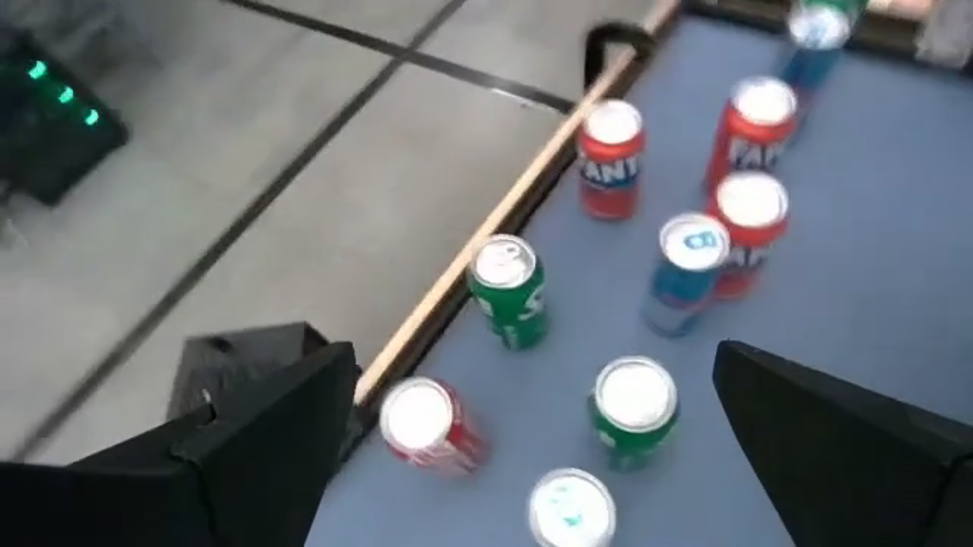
On screen, is the green can at column 510, row 289 positioned down or up compared with the red can at column 423, row 423? Return JSON.
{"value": "up"}

Does the green can at column 510, row 289 have a width larger than 5.6 inches? Return JSON.
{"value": false}

